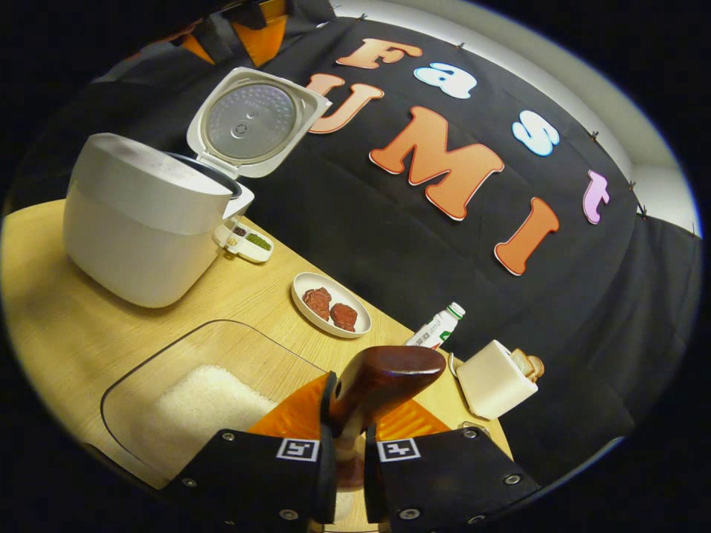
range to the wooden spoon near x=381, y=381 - 63 mm.
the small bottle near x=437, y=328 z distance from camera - 432 mm.
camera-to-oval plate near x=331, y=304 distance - 536 mm.
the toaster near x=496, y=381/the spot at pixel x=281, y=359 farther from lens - The toaster near x=496, y=381.
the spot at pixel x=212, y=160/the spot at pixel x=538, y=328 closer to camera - The spot at pixel x=212, y=160.
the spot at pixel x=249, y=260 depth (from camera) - 509 mm.
